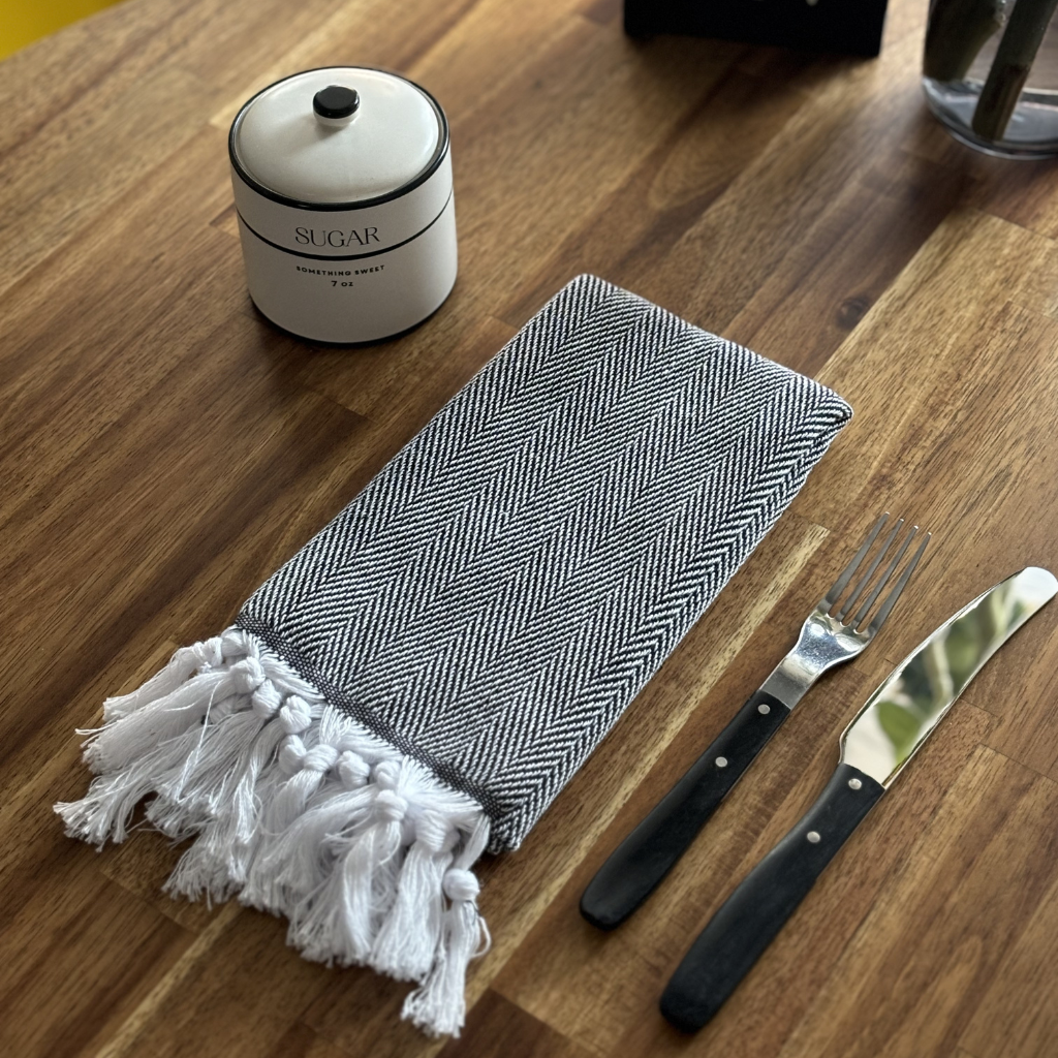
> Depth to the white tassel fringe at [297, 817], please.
about 0.67 metres
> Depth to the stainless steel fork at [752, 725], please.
about 0.71 metres
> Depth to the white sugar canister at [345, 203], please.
about 0.75 metres
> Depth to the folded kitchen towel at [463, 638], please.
about 0.71 metres
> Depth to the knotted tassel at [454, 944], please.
about 0.66 metres
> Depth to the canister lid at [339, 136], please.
about 0.76 metres
